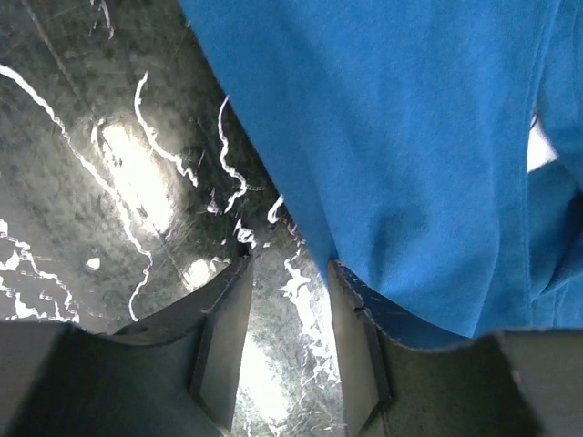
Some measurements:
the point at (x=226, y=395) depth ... 0.096 meters.
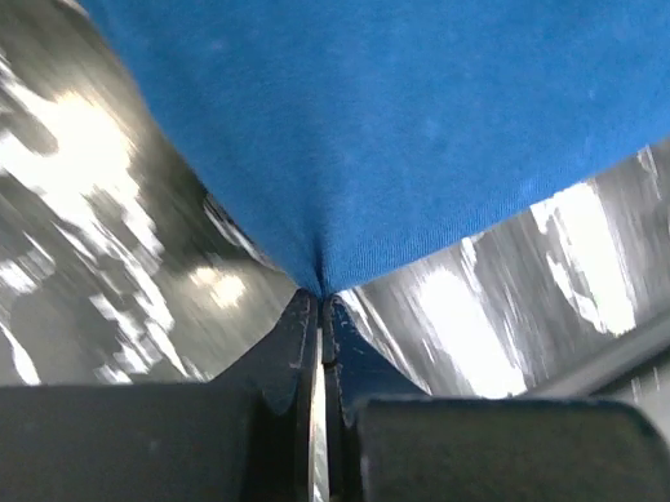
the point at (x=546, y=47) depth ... 0.132 meters.
